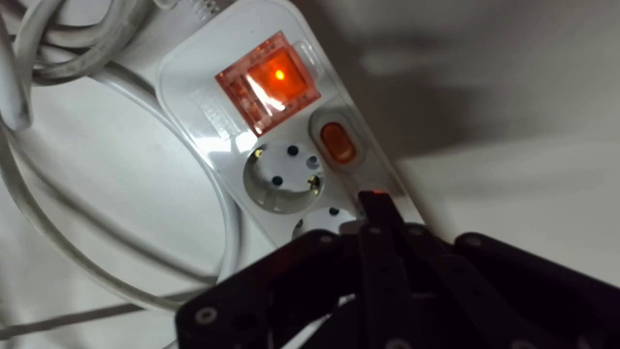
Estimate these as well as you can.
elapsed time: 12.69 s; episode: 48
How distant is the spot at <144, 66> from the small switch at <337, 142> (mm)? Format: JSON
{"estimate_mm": 111}
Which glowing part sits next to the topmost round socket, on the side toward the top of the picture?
A square orange-red switch
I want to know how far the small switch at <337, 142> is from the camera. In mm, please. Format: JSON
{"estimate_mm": 168}
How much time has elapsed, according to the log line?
12.69 s
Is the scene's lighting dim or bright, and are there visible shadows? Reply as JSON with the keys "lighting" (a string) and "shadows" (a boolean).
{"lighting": "dim", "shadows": true}
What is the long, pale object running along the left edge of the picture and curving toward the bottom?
A white cable
